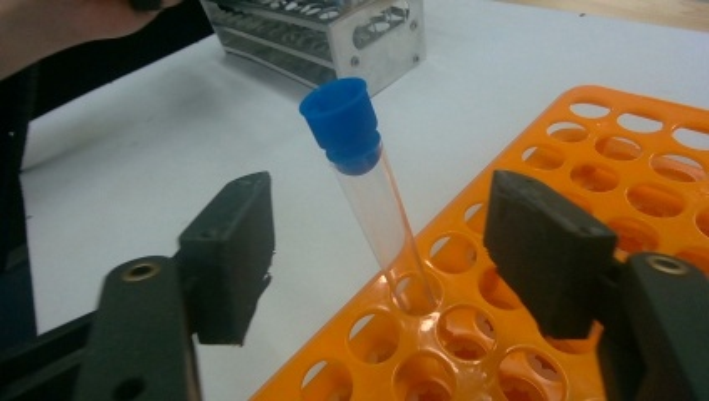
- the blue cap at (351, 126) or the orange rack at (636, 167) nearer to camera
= blue cap
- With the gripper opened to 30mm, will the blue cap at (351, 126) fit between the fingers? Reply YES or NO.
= YES.
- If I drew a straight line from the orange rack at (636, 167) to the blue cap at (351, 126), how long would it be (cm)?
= 13.9
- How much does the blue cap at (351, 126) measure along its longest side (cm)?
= 2.3
